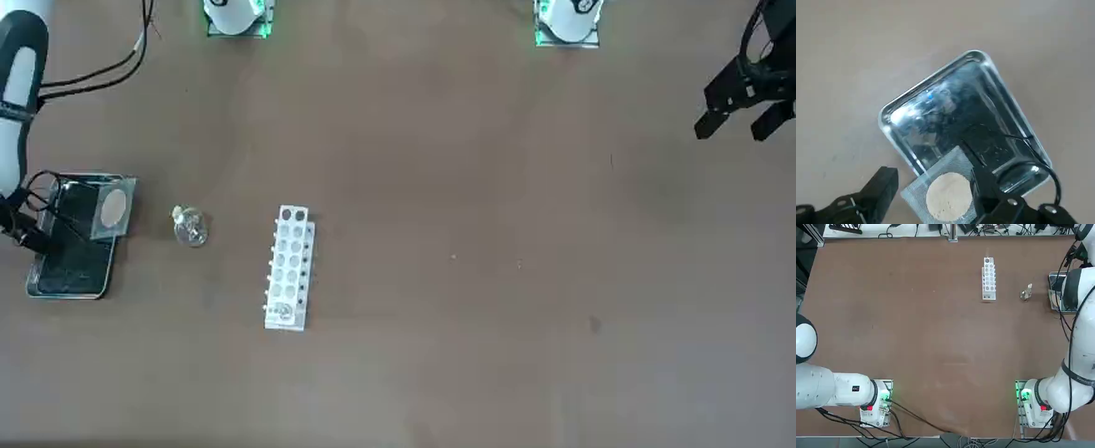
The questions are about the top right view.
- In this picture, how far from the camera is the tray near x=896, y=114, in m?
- Roughly 0.306 m.
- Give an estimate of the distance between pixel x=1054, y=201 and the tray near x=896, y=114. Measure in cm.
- Roughly 33.8 cm.
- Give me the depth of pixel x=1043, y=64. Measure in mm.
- Roughly 315 mm.
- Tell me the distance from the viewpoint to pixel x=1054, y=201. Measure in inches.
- Roughly 13.5 in.
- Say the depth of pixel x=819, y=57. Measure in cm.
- Roughly 29.1 cm.
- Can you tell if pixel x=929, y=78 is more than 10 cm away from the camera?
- Yes.
